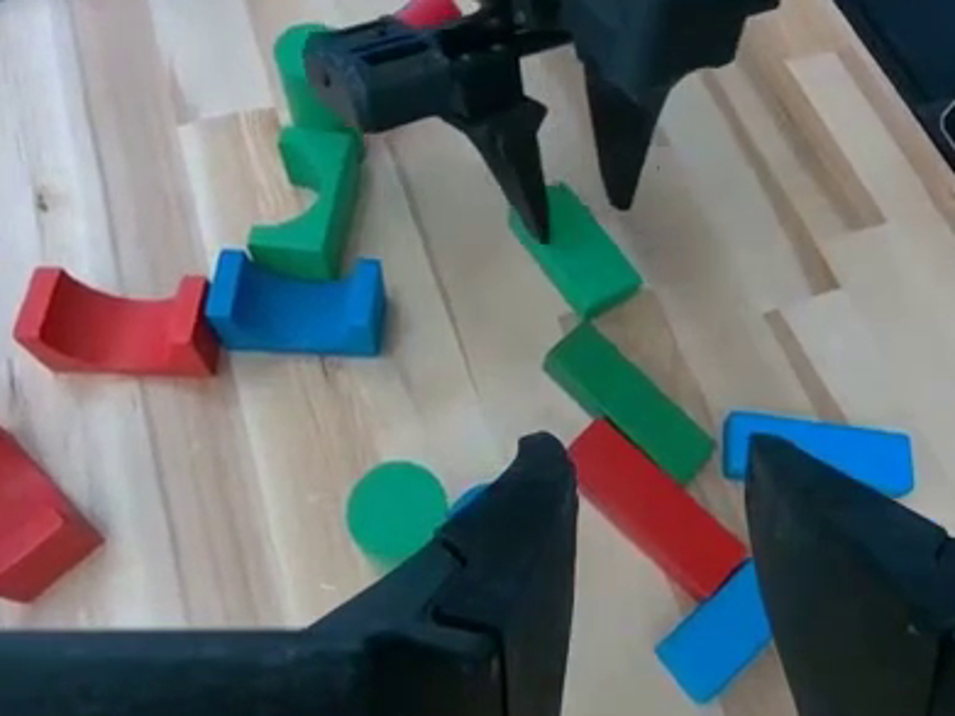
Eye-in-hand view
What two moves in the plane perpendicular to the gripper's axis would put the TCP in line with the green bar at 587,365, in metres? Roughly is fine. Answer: 0.01 metres to the left and 0.06 metres down
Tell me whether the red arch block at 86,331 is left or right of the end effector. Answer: left
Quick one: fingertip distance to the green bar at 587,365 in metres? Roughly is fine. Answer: 0.21 metres
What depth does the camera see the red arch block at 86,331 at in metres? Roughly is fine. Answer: 0.29 metres
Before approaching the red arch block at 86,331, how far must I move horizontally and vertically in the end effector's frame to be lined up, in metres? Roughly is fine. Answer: 0.20 metres to the left and 0.04 metres down
